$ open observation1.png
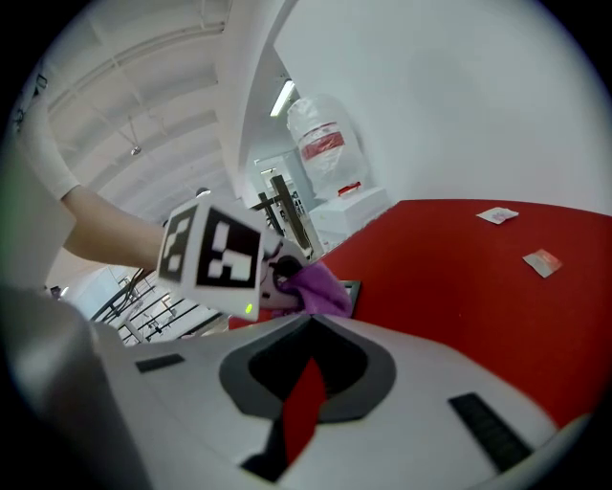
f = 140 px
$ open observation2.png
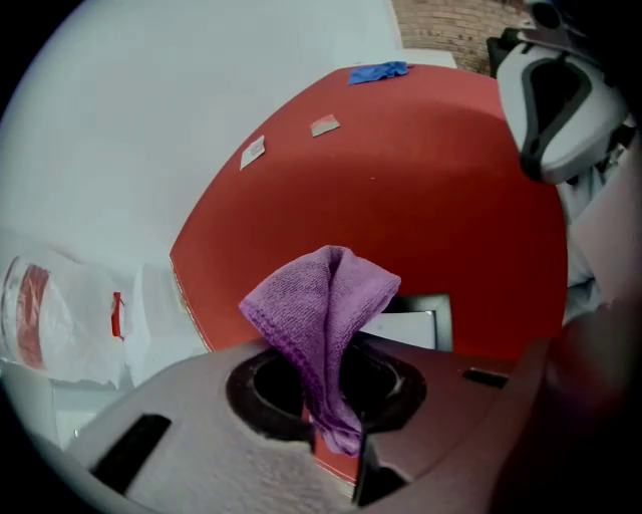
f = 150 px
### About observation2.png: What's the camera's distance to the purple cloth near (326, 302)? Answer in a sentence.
From the lens, the purple cloth near (326, 302) is about 9.2 cm away.

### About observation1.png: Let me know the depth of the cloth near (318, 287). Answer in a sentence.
The cloth near (318, 287) lies at roughly 19.1 cm from the camera.

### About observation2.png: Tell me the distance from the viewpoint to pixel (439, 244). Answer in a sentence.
The estimated depth of pixel (439, 244) from the camera is 13.3 cm.

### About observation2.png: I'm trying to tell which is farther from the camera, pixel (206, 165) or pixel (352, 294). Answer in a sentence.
Of pixel (206, 165) and pixel (352, 294), the camera is farther from pixel (206, 165).

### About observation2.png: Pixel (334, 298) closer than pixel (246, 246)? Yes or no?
Yes

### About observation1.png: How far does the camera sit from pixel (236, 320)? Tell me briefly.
The scene depth at pixel (236, 320) is 30.0 cm.

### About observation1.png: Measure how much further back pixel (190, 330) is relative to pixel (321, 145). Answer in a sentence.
The depth of pixel (190, 330) minus the depth of pixel (321, 145) comes out to 101.6 cm.

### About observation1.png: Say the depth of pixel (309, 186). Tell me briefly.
The camera sees pixel (309, 186) at a depth of 505.8 cm.

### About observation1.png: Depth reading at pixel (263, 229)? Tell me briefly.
The z-distance from the camera to pixel (263, 229) is 12.5 cm.

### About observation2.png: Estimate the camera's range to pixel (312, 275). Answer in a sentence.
The estimated depth of pixel (312, 275) from the camera is 9.5 cm.

